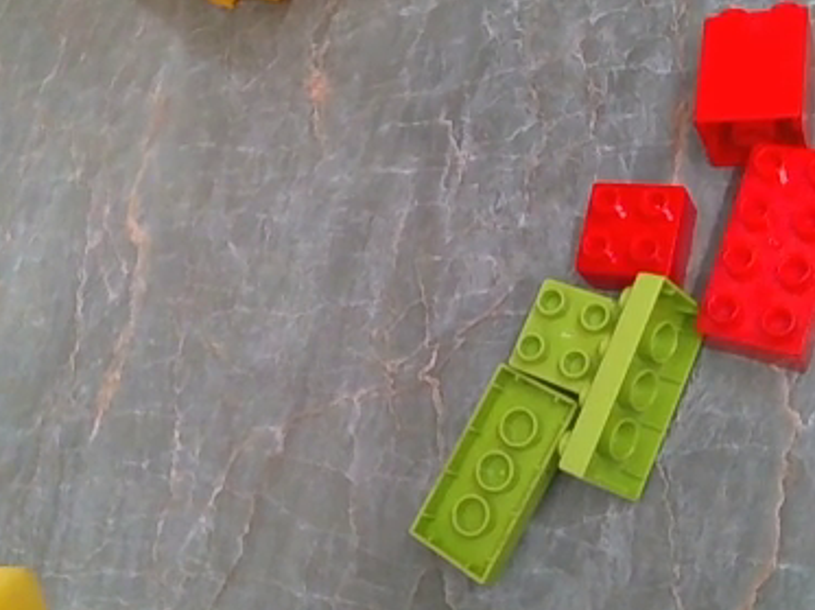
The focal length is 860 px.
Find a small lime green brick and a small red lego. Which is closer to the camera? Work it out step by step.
Small lime green brick: pixel (473, 519), depth ≈ 27.9 cm
Small red lego: pixel (772, 276), depth ≈ 25.2 cm
Depths: 25.2 < 27.9
Answer: small red lego
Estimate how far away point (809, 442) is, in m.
0.250
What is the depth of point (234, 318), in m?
0.365
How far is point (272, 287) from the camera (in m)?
0.362
